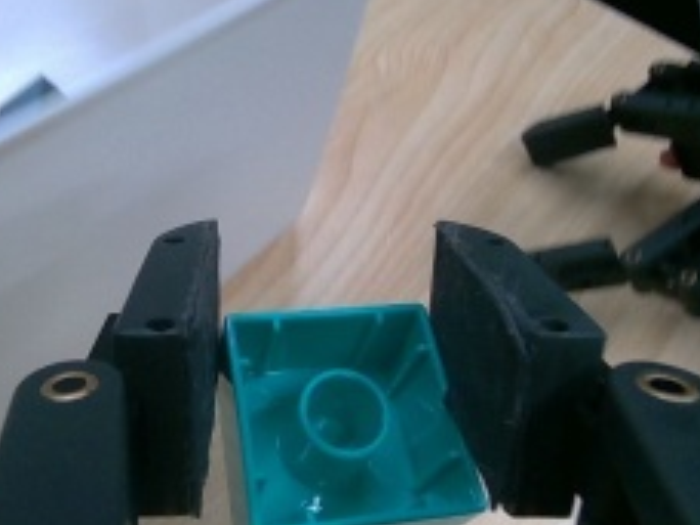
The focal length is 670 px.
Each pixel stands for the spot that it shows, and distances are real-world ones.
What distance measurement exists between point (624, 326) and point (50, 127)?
266 millimetres

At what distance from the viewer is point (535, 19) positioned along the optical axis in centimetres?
43.9

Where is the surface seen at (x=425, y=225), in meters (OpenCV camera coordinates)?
(0.034, -0.017, 0.318)

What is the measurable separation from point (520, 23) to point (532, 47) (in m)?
0.02

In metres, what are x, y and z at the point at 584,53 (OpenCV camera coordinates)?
(0.142, -0.129, 0.427)

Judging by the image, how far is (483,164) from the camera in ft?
1.15

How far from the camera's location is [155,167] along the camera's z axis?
0.516 ft

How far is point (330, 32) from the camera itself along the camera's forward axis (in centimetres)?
18.7

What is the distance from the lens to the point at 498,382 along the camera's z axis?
0.272ft

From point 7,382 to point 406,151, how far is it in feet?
0.75

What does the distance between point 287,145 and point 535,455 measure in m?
0.15

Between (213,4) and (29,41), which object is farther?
(29,41)

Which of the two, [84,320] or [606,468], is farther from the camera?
[84,320]

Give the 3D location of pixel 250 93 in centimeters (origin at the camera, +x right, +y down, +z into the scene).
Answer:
(-2.6, -4.4, 17.0)

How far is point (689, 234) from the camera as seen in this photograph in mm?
265

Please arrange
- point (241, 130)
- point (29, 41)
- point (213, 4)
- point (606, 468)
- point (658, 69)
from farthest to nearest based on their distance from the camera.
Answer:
1. point (658, 69)
2. point (29, 41)
3. point (213, 4)
4. point (241, 130)
5. point (606, 468)

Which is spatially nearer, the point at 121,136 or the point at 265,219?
the point at 121,136

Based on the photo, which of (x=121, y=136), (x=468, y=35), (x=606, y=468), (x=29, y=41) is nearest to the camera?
(x=606, y=468)

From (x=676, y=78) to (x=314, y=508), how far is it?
0.30m

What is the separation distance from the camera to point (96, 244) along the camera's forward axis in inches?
6.29

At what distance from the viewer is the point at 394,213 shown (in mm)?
318

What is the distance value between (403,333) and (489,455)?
2.8 cm

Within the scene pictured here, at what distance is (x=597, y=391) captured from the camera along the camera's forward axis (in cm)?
7.8
